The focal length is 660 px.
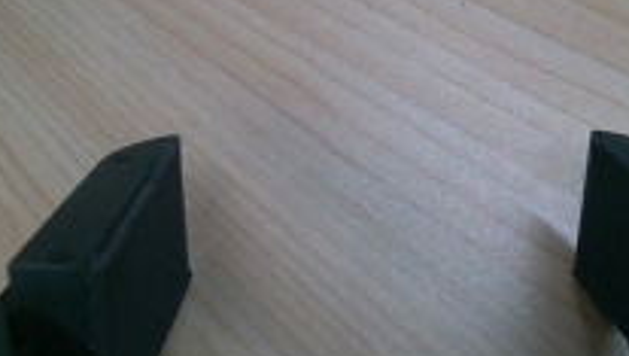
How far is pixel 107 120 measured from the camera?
120mm

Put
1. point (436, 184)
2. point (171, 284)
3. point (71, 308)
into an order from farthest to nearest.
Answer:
point (436, 184) > point (171, 284) > point (71, 308)

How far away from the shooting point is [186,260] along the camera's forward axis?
0.348 ft

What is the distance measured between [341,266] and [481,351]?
0.082 ft

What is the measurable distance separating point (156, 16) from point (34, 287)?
79mm

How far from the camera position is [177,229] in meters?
0.092

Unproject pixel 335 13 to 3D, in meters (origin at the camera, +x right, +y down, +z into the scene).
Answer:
(0.004, -0.033, 0.131)

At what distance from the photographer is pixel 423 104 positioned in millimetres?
121

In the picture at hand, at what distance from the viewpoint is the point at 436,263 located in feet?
0.352

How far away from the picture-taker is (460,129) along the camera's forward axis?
0.388ft

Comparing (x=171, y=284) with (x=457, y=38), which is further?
(x=457, y=38)

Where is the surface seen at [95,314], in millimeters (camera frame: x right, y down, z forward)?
(-21, 13, 65)

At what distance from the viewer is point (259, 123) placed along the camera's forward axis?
120 mm

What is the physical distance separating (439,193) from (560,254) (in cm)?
2.2

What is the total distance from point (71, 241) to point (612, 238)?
0.212 ft

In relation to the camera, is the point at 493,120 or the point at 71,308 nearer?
the point at 71,308

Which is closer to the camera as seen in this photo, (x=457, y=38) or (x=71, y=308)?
(x=71, y=308)

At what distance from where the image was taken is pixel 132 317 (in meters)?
0.074

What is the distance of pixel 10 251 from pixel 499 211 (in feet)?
0.266

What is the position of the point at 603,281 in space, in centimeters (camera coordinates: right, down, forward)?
(4.1, 1.5, 9.4)

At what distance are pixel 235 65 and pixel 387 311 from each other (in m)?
0.054

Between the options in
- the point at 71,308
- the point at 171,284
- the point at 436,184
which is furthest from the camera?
the point at 436,184

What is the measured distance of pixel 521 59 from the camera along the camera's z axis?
12.5 cm
